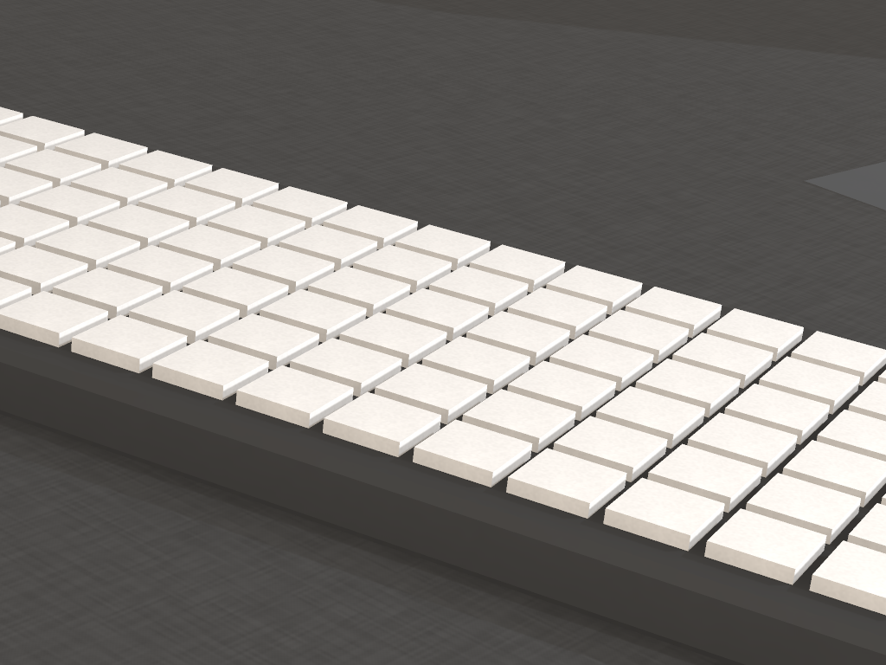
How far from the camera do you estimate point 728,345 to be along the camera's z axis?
1.550 feet

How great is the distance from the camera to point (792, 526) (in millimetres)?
394

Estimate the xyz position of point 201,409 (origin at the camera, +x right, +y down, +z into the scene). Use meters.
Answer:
(-0.045, 0.014, 0.421)

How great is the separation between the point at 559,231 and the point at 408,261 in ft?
0.30

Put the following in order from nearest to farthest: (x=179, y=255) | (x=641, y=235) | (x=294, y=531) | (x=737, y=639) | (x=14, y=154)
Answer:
(x=737, y=639) → (x=294, y=531) → (x=179, y=255) → (x=14, y=154) → (x=641, y=235)

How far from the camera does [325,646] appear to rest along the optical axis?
37.3 centimetres

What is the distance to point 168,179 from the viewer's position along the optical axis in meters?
0.54

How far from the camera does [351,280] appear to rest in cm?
48.5

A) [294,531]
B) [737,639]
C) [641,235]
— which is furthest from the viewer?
[641,235]

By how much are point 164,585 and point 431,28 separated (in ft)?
1.35

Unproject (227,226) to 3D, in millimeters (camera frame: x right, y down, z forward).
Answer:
(-48, -24, 509)

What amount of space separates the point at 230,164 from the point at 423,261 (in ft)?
0.40

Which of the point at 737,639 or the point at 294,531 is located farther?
the point at 294,531

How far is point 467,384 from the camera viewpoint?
0.44 meters

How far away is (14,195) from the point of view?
0.51 meters

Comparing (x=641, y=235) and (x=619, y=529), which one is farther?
(x=641, y=235)

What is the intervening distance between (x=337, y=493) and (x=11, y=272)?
10.1cm

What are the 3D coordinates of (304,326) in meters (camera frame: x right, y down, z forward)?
(-0.028, -0.001, 0.460)

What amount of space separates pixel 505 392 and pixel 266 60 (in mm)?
297

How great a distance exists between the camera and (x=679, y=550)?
1.273 ft

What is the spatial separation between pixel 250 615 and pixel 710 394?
0.373 feet

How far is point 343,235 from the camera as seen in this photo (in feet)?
1.68

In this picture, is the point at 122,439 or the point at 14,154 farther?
the point at 14,154
